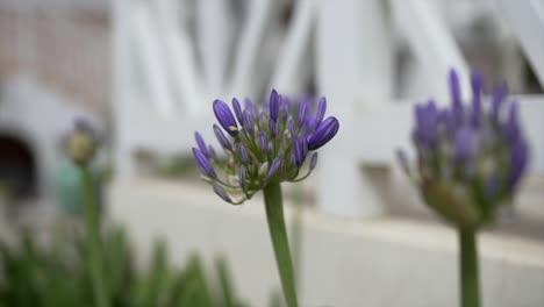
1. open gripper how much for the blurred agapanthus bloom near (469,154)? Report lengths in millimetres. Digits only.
68
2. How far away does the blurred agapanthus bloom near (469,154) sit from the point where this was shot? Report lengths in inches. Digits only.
16
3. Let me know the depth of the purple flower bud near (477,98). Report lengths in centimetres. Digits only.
41
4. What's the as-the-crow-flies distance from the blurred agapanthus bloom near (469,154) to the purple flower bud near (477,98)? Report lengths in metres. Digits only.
0.03
